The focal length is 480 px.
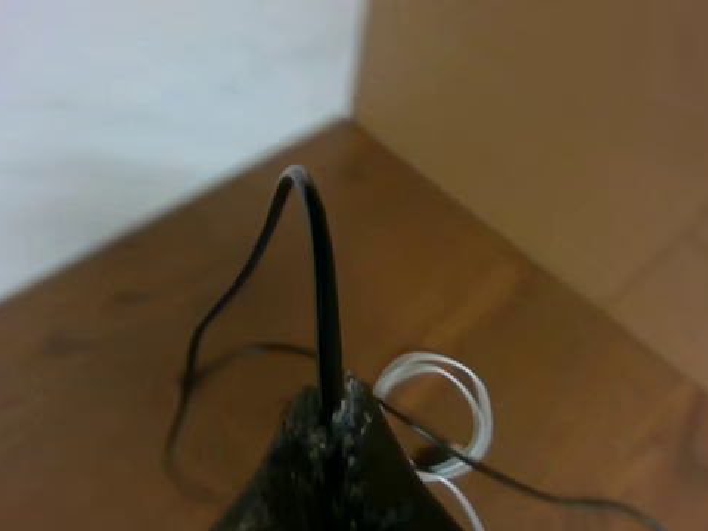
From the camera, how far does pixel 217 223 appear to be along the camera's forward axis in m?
0.555

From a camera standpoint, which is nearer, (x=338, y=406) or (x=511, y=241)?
(x=338, y=406)

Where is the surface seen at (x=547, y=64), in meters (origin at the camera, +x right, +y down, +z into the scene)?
(0.178, -0.186, 0.451)

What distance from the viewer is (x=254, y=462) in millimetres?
410

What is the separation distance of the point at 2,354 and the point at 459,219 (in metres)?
0.516

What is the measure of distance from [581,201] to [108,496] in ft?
1.688

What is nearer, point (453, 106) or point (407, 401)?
point (407, 401)

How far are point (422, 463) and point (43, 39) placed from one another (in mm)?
463

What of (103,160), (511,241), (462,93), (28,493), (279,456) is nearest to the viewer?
(279,456)

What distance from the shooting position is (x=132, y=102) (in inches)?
16.94

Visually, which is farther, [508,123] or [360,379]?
[508,123]

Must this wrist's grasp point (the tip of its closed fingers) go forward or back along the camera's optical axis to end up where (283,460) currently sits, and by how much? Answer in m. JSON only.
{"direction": "back", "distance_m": 0.028}

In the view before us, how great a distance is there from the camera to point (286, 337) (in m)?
0.482

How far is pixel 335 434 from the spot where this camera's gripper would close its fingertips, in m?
0.022

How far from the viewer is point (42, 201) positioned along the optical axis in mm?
425

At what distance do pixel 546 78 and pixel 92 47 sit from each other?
0.403 metres

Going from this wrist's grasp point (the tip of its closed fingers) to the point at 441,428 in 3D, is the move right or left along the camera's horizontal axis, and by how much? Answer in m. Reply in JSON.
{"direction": "right", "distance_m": 0.087}

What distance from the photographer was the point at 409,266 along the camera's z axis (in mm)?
553

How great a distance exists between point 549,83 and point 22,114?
1.518 ft

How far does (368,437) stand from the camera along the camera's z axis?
74 mm

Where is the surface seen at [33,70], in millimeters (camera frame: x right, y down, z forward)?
(-248, -151, 350)

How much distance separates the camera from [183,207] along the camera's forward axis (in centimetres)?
56.2

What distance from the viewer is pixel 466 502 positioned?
0.414m

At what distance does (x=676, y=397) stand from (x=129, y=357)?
1.776ft

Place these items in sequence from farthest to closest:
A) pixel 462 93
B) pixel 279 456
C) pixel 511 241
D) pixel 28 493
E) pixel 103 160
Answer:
1. pixel 511 241
2. pixel 462 93
3. pixel 103 160
4. pixel 28 493
5. pixel 279 456

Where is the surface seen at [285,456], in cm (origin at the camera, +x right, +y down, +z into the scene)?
(-1.0, 2.7, 6.8)

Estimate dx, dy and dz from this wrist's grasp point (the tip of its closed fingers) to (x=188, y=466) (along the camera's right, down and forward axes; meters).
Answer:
(-0.136, 0.138, 0.305)
